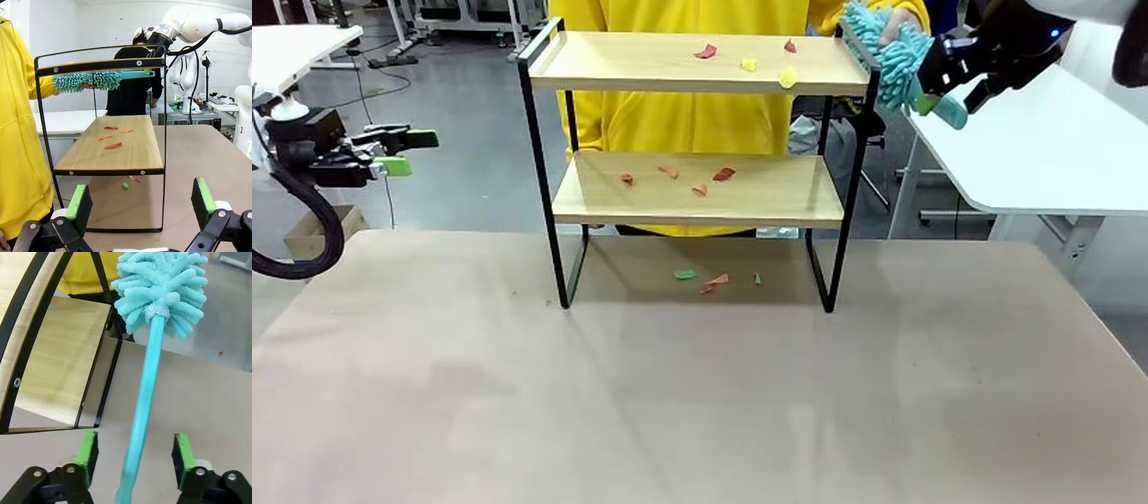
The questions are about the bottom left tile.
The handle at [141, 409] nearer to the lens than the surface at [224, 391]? yes
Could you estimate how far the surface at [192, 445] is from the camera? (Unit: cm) 42.1 cm
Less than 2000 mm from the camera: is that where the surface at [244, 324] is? yes
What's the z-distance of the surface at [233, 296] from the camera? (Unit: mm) 1284 mm
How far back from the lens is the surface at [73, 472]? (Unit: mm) 101 mm
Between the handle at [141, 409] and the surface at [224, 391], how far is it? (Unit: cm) 34.7 cm
